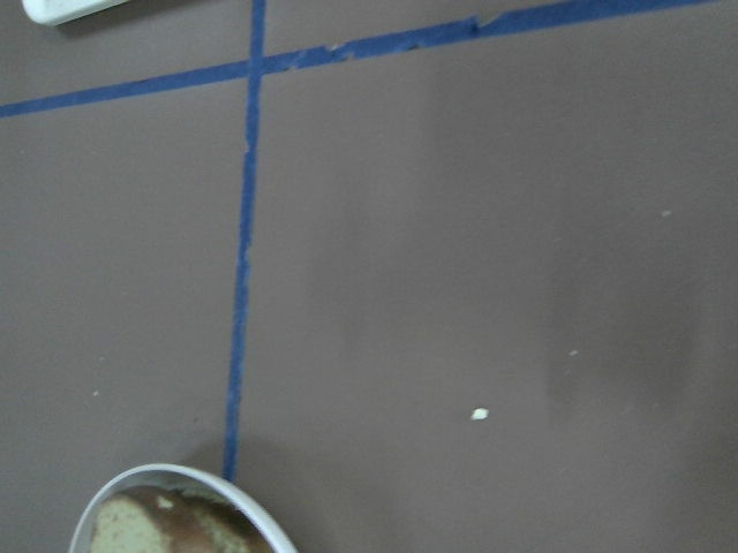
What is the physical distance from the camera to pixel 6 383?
421 millimetres

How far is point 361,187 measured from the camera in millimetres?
269

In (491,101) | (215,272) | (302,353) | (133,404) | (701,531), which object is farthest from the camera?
(133,404)

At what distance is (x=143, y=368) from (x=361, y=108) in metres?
0.216

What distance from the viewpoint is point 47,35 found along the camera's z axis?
400 mm

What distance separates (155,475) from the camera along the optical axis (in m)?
0.296

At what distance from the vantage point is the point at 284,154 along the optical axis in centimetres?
29.2

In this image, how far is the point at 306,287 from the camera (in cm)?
28.5

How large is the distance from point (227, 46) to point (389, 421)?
0.231 m

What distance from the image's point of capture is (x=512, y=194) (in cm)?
23.3

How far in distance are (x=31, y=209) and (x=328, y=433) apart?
30.2 cm

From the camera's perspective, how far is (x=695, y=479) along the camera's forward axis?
199 mm

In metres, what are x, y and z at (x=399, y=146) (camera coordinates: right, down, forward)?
(0.014, -0.062, 0.259)

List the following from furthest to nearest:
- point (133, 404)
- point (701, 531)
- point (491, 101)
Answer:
point (133, 404) > point (491, 101) > point (701, 531)

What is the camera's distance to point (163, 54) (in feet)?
1.111

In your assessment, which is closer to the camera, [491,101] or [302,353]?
[491,101]

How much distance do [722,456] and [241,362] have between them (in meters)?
0.232

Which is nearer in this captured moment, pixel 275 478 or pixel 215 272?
pixel 275 478

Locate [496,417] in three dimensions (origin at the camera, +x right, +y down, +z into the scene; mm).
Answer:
(56, 63, 236)

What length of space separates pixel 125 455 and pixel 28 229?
0.633 ft

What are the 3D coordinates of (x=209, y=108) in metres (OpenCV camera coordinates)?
(-0.096, -0.099, 0.319)

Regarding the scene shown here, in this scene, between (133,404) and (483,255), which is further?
(133,404)

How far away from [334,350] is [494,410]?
8.6 cm
